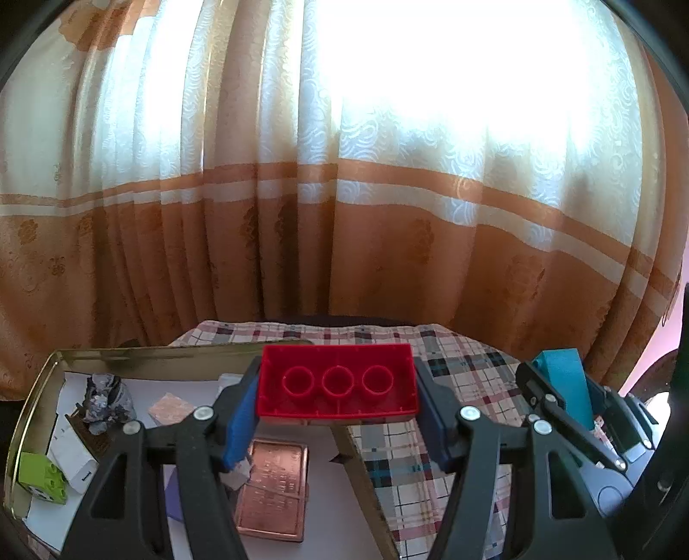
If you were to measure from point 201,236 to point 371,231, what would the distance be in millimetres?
377

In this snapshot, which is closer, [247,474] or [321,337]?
[247,474]

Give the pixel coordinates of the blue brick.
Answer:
(564, 388)

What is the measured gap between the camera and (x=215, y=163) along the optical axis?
1.264 ft

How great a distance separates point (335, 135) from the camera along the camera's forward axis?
0.365 metres

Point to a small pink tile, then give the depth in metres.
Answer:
[170, 407], 0.142 metres

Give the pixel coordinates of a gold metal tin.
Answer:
(39,390)

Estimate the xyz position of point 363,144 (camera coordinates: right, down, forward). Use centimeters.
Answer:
(3.7, -20.8, 32.3)

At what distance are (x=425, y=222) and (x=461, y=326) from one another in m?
0.199

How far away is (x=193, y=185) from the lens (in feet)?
1.532

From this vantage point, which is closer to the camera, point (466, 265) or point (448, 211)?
point (448, 211)

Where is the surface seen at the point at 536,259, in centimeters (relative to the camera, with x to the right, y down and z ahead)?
(28.7, -5.1, 29.7)

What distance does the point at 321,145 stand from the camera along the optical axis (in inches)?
14.38

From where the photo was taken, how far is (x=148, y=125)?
17.90 inches

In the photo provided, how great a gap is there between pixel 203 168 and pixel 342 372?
54.8 centimetres

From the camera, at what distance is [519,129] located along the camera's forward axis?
10.60 inches

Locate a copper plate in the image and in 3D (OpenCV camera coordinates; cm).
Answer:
(276, 491), at (-3.8, 12.3, 12.8)

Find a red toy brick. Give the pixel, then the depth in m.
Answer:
(338, 390), 0.100 m

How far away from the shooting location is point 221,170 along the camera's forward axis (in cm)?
38.8

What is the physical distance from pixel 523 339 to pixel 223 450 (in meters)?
0.483

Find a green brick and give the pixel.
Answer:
(41,476)

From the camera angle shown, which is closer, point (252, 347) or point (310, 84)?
point (252, 347)

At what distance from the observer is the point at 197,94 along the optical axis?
36.9 centimetres
